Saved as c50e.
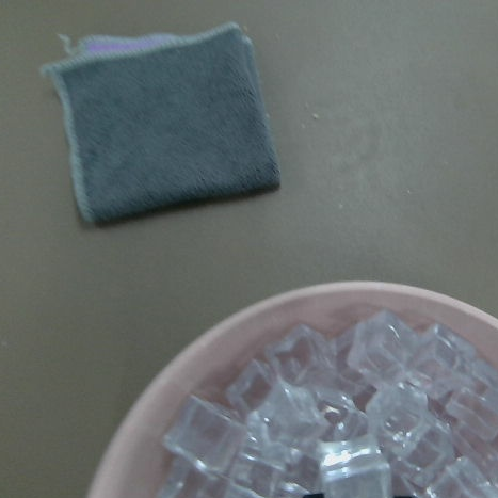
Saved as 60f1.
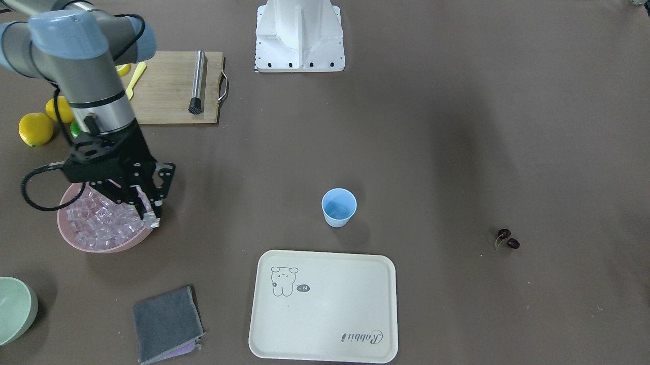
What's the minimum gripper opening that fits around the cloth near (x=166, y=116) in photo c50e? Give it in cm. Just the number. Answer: 12.7
